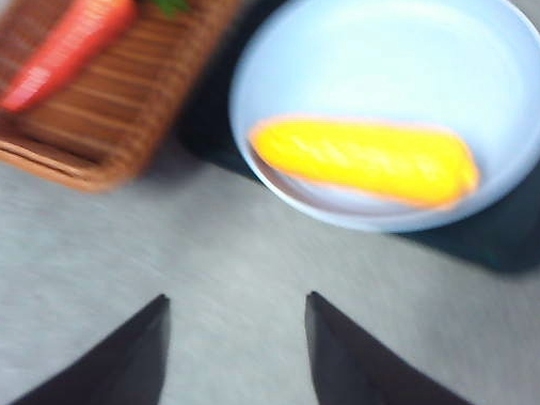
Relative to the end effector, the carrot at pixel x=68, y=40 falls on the left.
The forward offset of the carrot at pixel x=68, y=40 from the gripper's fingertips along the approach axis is 306 mm.
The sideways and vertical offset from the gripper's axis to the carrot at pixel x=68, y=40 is 135 mm left and 46 mm up.
